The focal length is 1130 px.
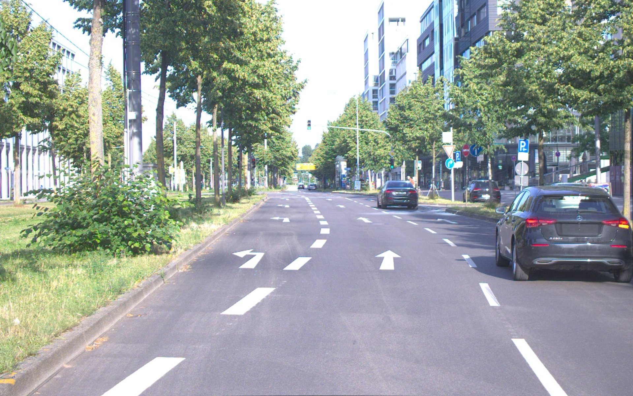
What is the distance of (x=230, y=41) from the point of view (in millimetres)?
27834

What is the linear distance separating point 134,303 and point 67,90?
48.3 metres

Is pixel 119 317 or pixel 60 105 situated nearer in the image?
pixel 119 317

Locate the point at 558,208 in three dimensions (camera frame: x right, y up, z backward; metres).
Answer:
(3.50, -0.21, -16.20)

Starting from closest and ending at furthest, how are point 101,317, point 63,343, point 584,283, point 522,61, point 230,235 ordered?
point 63,343 < point 101,317 < point 584,283 < point 230,235 < point 522,61

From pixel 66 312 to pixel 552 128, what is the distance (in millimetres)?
28502

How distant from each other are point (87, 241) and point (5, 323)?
8.76m

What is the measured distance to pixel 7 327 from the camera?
982 centimetres

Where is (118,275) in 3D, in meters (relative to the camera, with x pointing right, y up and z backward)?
(-2.55, -1.05, -14.68)

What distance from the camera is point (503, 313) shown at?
1337 centimetres

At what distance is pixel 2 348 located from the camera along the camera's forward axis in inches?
345

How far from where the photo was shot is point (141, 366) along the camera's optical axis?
933 cm

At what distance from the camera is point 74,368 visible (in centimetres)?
910

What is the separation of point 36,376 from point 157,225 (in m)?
11.3

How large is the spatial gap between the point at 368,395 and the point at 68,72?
51.6 meters

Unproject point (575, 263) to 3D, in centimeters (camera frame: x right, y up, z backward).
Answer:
(368, -98, -1594)

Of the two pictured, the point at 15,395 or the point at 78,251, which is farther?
the point at 78,251

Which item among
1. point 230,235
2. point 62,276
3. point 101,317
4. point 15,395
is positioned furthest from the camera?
point 230,235

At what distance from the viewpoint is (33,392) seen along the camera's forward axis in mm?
7862

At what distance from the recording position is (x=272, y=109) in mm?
49344

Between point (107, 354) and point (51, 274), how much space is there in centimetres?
599

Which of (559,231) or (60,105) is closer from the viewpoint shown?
(559,231)

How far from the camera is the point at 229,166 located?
162 ft
